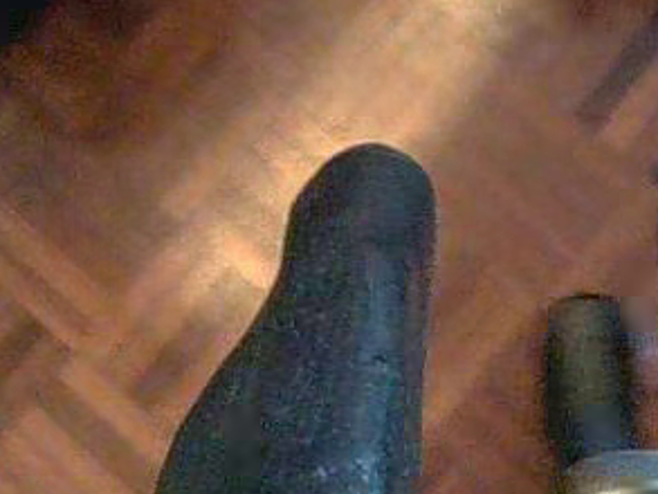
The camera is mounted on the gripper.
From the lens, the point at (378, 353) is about 2.6 in away.
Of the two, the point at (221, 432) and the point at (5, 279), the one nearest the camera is the point at (221, 432).
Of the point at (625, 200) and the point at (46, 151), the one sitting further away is the point at (46, 151).
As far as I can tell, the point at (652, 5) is 25.1 in from the camera.
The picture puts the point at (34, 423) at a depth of 28.6 in.
